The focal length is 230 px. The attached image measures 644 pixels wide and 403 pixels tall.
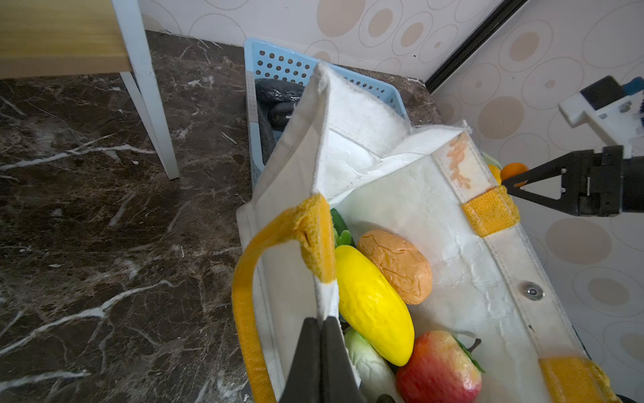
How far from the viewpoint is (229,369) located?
0.785 ft

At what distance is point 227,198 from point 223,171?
4.0cm

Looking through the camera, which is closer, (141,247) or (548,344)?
(548,344)

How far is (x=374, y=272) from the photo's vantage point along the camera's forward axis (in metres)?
0.21

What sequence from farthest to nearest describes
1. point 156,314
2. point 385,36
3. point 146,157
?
point 385,36, point 146,157, point 156,314

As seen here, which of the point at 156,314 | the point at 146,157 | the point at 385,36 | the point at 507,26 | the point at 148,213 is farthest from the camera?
the point at 507,26

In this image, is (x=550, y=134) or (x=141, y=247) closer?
(x=141, y=247)

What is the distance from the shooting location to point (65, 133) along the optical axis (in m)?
0.26

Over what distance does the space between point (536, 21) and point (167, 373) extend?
0.94 m

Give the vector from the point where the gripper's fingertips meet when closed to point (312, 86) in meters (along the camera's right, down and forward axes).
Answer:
(-0.003, -0.109, 0.027)

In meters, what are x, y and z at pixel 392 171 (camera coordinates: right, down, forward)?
(0.069, -0.027, 0.212)

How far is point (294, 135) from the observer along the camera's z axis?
5.52 inches

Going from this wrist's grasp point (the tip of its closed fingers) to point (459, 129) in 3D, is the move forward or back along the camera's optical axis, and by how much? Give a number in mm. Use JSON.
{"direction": "forward", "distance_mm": 85}

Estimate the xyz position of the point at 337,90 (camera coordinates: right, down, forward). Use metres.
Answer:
(0.010, -0.056, 0.122)

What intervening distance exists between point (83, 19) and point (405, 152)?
23.5 centimetres

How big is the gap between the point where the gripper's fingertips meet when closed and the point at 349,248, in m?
0.13

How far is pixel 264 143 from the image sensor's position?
0.33m

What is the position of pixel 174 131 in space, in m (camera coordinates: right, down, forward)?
(-0.201, -0.091, 0.310)

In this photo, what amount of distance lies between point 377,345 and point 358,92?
0.668 feet

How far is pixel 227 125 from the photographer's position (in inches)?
13.78

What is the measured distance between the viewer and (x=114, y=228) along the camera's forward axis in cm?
24.3

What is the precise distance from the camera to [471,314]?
0.23m

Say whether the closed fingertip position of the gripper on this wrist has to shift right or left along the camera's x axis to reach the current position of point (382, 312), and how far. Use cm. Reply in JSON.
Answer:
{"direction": "right", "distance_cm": 5.8}

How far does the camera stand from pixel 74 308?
0.21 m

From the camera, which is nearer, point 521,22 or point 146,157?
point 146,157

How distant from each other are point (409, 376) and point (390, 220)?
0.477 ft

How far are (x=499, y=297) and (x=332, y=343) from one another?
0.741 feet
